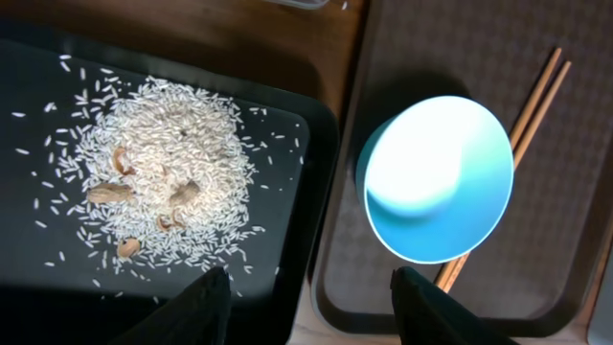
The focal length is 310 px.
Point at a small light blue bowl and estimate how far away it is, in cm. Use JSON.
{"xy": [431, 229], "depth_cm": 25.4}
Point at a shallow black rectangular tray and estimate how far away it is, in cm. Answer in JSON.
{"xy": [54, 306], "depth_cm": 21.1}
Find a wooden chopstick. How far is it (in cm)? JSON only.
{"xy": [452, 268], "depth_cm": 28.6}
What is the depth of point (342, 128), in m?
0.241
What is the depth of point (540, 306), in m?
0.325
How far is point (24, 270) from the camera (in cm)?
20.5
